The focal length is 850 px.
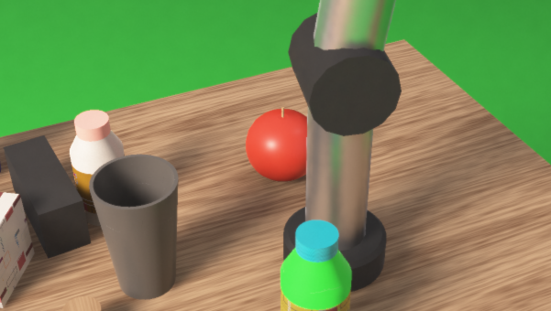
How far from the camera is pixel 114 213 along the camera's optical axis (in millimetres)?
643

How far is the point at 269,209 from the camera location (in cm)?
80.4

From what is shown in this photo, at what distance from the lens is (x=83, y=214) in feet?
2.44

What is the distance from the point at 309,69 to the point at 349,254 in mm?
177

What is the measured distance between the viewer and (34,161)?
0.78m

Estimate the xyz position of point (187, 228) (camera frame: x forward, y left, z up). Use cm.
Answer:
(78.3, 8.1, -6.7)

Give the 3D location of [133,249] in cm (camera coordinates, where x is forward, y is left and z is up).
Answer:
(66.8, 11.2, -7.4)

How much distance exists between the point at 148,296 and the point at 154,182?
97 millimetres

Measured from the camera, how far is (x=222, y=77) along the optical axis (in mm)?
2646

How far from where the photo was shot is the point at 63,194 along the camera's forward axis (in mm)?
743

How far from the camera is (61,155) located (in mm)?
874

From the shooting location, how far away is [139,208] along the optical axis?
639 mm
